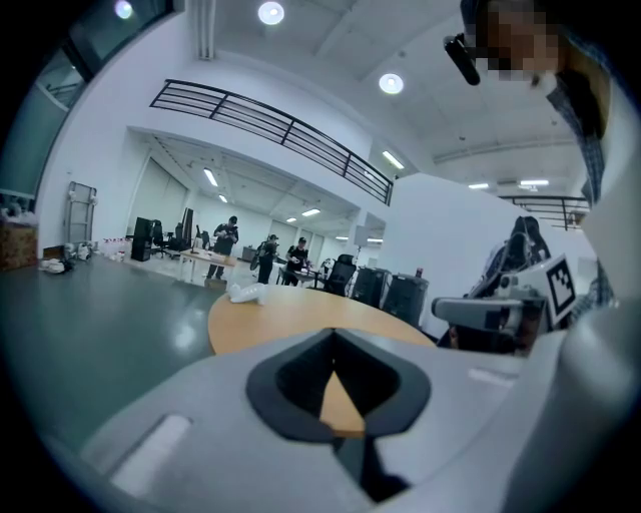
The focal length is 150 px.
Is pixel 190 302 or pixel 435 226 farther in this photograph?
pixel 435 226

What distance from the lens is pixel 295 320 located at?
1.788ft

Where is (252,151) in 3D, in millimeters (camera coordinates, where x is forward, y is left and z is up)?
(2138, 1228, 1763)

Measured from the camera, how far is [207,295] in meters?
2.039

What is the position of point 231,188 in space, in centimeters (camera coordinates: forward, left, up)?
(427.9, 306.2, 217.6)

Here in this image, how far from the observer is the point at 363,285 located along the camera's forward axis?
2910mm

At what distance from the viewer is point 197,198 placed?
475.9 centimetres

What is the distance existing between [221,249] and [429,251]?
174.10 inches

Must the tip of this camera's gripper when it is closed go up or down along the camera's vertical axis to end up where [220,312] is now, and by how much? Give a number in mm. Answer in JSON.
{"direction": "down", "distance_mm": 132}

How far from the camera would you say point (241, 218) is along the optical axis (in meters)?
5.710

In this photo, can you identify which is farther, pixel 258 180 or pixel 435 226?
pixel 258 180

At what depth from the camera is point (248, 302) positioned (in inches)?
22.06

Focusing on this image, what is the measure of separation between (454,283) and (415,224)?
57.28 inches

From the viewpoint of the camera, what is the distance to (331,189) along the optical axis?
9.414 ft

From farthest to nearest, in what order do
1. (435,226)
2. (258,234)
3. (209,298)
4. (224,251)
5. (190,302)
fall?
(258,234)
(224,251)
(435,226)
(209,298)
(190,302)

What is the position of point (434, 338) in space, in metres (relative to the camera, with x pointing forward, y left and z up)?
(2.014, -1.841, -1.408)

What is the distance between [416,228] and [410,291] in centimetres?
149.9

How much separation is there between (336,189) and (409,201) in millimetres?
1770

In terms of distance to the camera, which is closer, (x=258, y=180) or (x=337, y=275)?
(x=337, y=275)

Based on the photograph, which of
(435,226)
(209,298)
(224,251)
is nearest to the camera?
(209,298)

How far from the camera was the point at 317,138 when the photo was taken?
2.748 m

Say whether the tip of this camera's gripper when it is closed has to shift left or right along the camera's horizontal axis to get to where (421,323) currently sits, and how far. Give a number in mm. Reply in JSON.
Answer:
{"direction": "right", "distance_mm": 1712}

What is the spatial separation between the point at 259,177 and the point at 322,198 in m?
1.642

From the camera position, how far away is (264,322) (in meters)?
0.459

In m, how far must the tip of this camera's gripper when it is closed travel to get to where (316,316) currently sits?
0.574

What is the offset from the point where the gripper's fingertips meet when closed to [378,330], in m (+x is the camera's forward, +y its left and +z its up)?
(0.518, -0.237, -0.293)

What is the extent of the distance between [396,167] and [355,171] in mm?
2084
